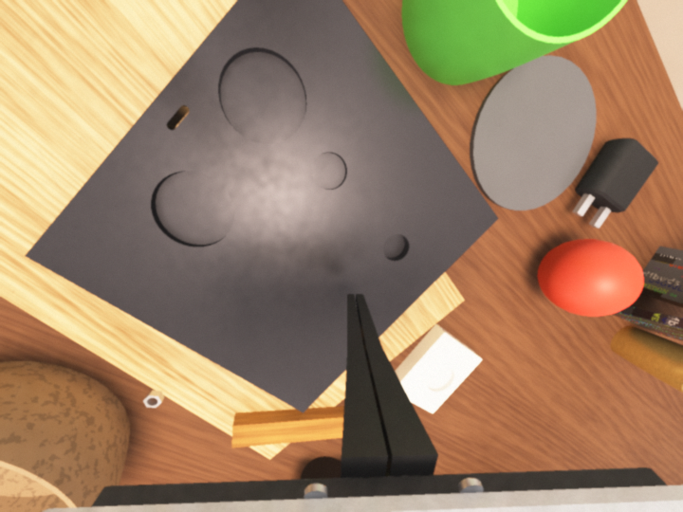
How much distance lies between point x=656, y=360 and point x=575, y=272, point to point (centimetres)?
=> 15.8 centimeters
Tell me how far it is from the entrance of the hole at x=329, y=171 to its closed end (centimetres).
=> 0.6 centimeters
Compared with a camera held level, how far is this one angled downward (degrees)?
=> 69°
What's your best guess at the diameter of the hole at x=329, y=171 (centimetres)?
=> 2.1 centimeters
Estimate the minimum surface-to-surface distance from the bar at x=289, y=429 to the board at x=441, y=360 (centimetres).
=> 2.9 centimeters
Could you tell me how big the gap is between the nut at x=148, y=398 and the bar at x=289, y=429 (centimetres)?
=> 5.1 centimeters
